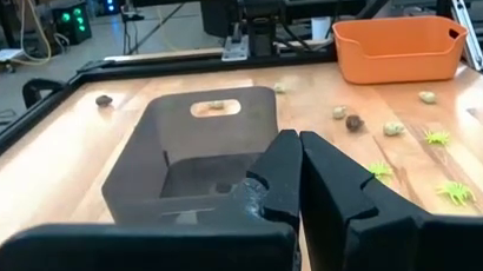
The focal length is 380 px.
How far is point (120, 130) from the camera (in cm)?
55.9
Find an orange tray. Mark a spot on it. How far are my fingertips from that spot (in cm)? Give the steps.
Where the fingertips would meet: at (294, 154), depth ≈ 11.0 cm
Orange tray: at (379, 61), depth ≈ 61.2 cm
Forward = object depth - fingertip depth = 61.2 - 11.0 = 50.2 cm
Right of the fingertips ≈ 18.4 cm
Down from the fingertips ≈ -6.1 cm
Straight-line distance = √(forward² + right² + down²) = √(50.2² + 18.4² + (-6.1)²) = 53.8 cm
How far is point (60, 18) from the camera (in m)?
4.416
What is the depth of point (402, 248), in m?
0.044
